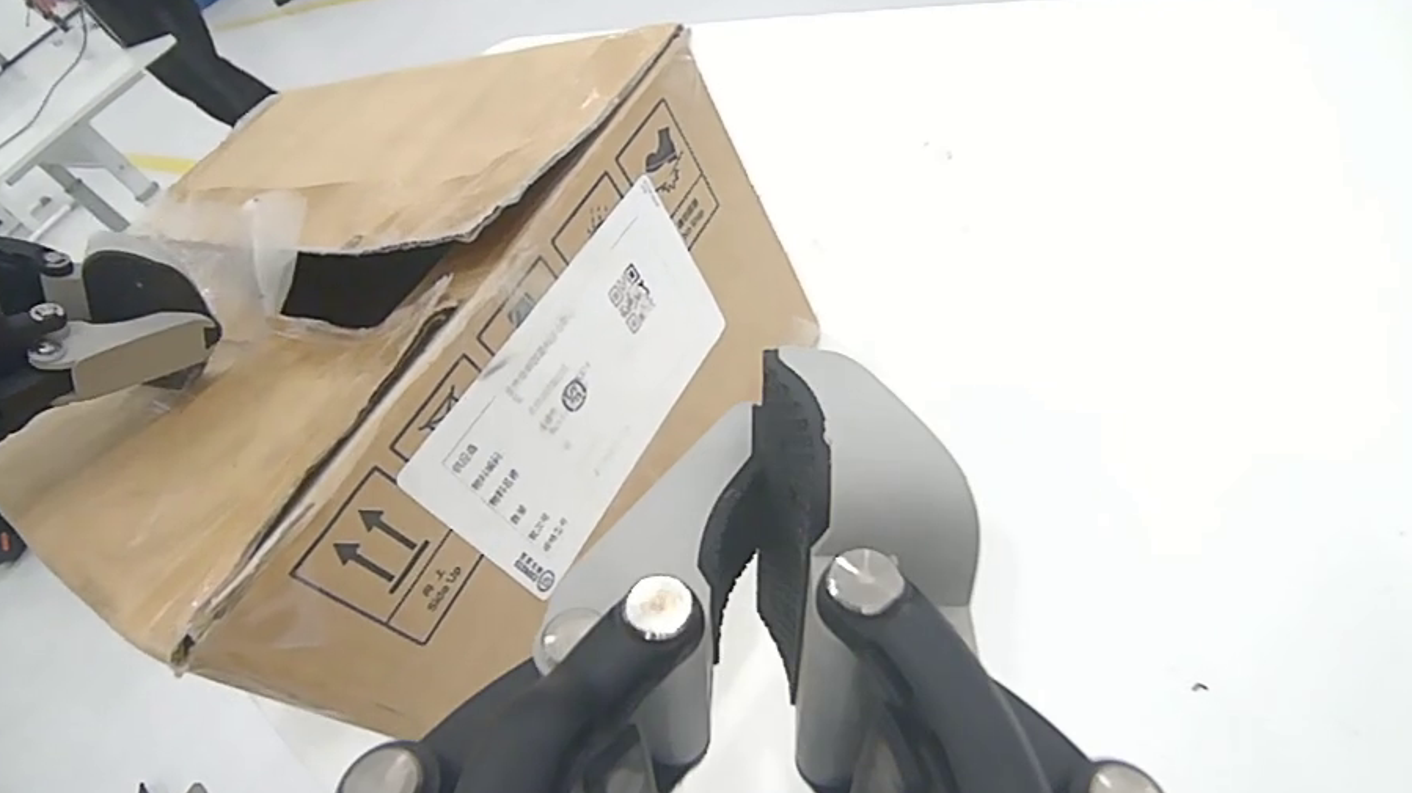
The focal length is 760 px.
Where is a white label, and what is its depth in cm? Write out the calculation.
Pixel: (566, 412)
Endpoints: (467, 541), (694, 262)
Size in the image = sqrt((694 - 467)**2 + (541 - 262)**2) = 360 px
Physical size ~ 12.4 cm
Depth = focal length * physical size / size in the image = 760 * 12.4 / 360 = 26.2 cm
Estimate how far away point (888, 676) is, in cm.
7.8
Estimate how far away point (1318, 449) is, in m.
0.256
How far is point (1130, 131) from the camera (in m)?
0.385
